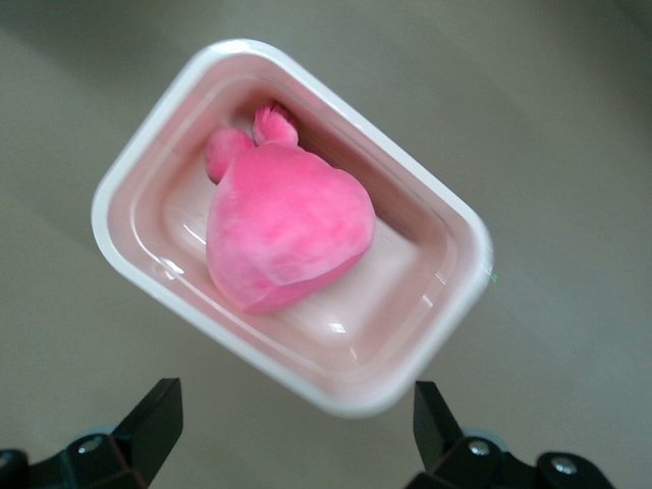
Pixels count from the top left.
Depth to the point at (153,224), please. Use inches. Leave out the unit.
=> 18
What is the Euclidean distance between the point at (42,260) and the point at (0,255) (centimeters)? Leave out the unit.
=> 4
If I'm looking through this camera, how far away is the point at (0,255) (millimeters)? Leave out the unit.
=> 450
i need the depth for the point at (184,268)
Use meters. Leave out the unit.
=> 0.44
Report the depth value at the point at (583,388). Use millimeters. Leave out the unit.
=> 578
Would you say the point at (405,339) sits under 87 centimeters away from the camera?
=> yes
